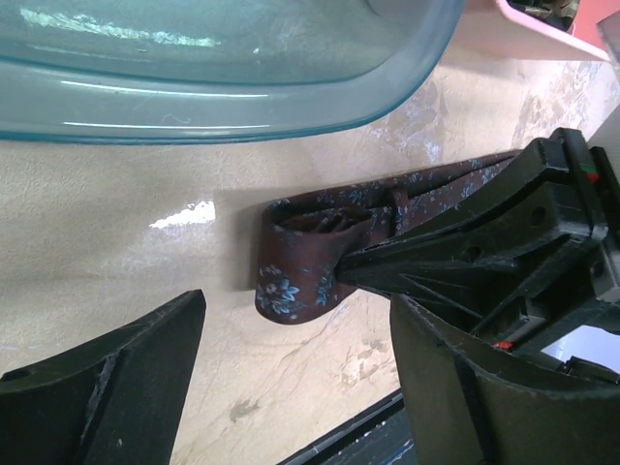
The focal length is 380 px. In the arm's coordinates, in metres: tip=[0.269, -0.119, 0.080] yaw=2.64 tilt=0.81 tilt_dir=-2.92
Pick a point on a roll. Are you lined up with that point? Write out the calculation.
Roll: pixel (301, 262)
Spot straight below the gripper: (215, 244)
Offset right in the picture ≈ 0.027 m
Offset up in the picture ≈ -0.004 m
Picture right, in the arm's axes = (cos(yaw), sin(yaw)) = (cos(2.64), sin(2.64)) = (-0.877, 0.481)
Picture up, in the arm's axes = (-sin(yaw), cos(yaw)) = (-0.481, -0.877)
Move = offset right * picture right + offset up * picture up = 0.027 * (-0.877, 0.481) + (-0.004) * (-0.481, -0.877) = (-0.022, 0.016) m
Target = tip + move = (0.269, -0.119) + (-0.022, 0.016) = (0.247, -0.103) m
Length of the move = sqrt((-0.022)^2 + 0.016^2) = 0.027 m
Lined up (within 0.02 m)? 0.027 >= 0.02, so no
